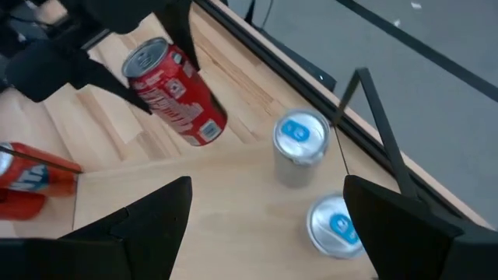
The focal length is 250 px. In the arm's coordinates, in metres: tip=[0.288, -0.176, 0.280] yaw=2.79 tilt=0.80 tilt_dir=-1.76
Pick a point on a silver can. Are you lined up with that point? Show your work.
Silver can: pixel (334, 237)
Going straight down, the gripper lands at: (286, 231)
Offset right in the image ≈ 0.040 m
Offset up in the image ≈ -0.015 m
Image right, in the arm's axes = (cos(yaw), sin(yaw)) = (cos(2.79), sin(2.79)) = (-0.939, 0.344)
Image up, in the arm's axes = (-sin(yaw), cos(yaw)) = (-0.344, -0.939)
Move = offset right × image right + offset up × image up = 0.040 × (-0.939, 0.344) + (-0.015) × (-0.344, -0.939) = (-0.032, 0.028) m
Goal = tip + move = (0.288, -0.176) + (-0.032, 0.028) = (0.256, -0.148) m
Length of the move = √((-0.032)² + 0.028²) = 0.043 m
Lined up (within 0.02 m)? 0.043 ≥ 0.02, so no
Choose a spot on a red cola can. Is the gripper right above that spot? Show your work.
Red cola can: pixel (43, 175)
Going straight down, the gripper lands at: (286, 231)
Offset right in the image ≈ -0.347 m
Offset up in the image ≈ 0.078 m
Image right, in the arm's axes = (cos(yaw), sin(yaw)) = (cos(2.79), sin(2.79)) = (-0.939, 0.344)
Image up, in the arm's axes = (-sin(yaw), cos(yaw)) = (-0.344, -0.939)
Move = offset right × image right + offset up × image up = -0.347 × (-0.939, 0.344) + 0.078 × (-0.344, -0.939) = (0.299, -0.193) m
Goal = tip + move = (0.288, -0.176) + (0.299, -0.193) = (0.587, -0.369) m
Length of the move = √(0.299² + (-0.193)²) = 0.356 m
Lined up (within 0.02 m)? 0.356 ≥ 0.02, so no
